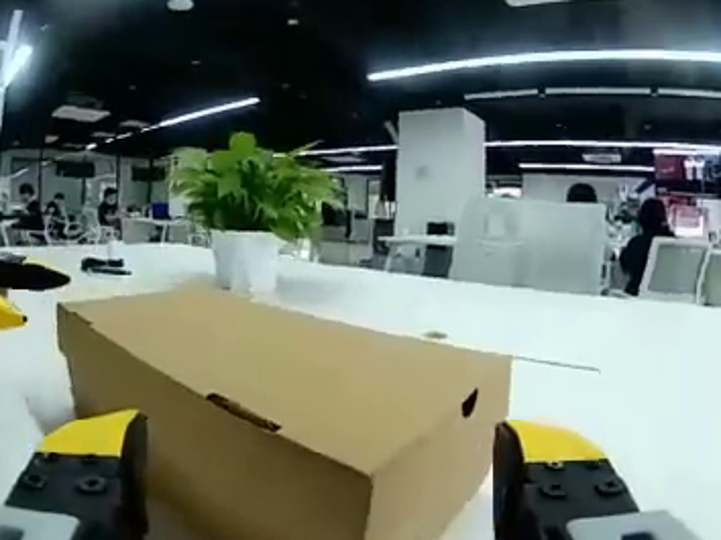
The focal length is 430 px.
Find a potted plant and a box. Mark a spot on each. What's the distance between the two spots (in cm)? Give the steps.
Potted plant: at (257, 198), depth: about 86.0 cm
Box: at (316, 443), depth: about 13.6 cm
Gap in the image plane: about 17.3 cm
Depth gap = 86.0 - 13.6 = 72.4 cm
Total distance = sqrt(gap in the image plane^2 + depth gap^2) = sqrt(17.3^2 + 72.4^2) = 74.4 cm
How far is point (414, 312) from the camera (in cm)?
75.5
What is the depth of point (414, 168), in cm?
510.2
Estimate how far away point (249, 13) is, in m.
3.233
